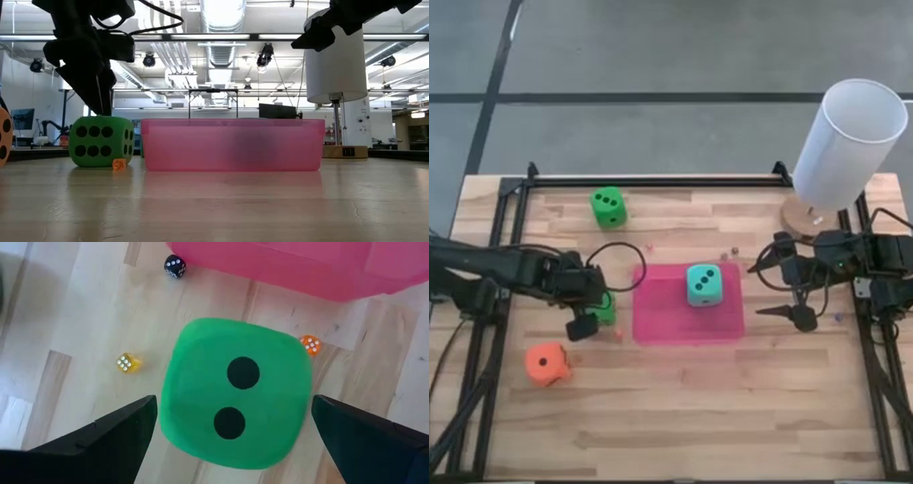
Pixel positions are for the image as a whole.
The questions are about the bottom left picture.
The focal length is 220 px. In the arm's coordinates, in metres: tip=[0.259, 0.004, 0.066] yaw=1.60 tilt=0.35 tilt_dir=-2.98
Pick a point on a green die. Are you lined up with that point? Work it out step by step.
Green die: pixel (235, 403)
Where the gripper would land: (236, 402)
Offset right in the image ≈ 0.000 m
Offset up in the image ≈ 0.000 m
Image right, in the arm's axes = (cos(yaw), sin(yaw)) = (cos(1.60), sin(1.60)) = (-0.029, 1.000)
Image up, in the arm's axes = (-sin(yaw), cos(yaw)) = (-1.000, -0.029)
Move = offset right × image right + offset up × image up = 0.000 × (-0.029, 1.000) + 0.000 × (-1.000, -0.029) = (0.000, 0.000) m
New position = tip + move = (0.259, 0.004) + (0.000, 0.000) = (0.259, 0.004) m
Length of the move = √(0.000² + 0.000²) = 0.000 m
Lined up (within 0.02 m)? 0.000 < 0.02, so yes
